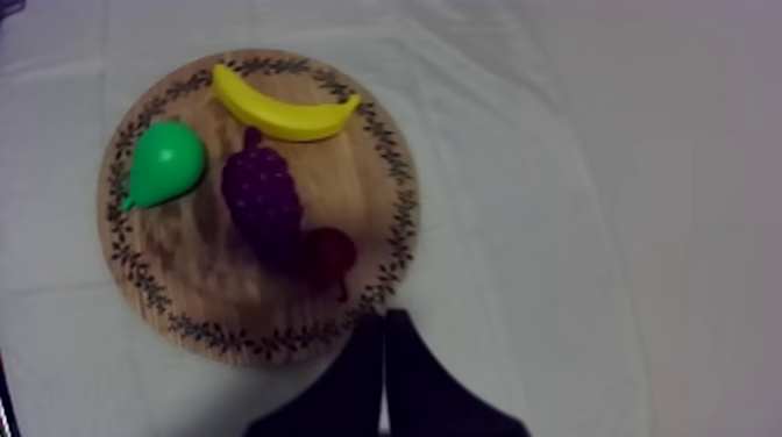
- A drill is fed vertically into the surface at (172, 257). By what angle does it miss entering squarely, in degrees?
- roughly 9 degrees
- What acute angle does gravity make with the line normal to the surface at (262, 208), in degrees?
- roughly 18 degrees
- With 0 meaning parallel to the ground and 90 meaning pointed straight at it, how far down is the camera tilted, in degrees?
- roughly 69 degrees
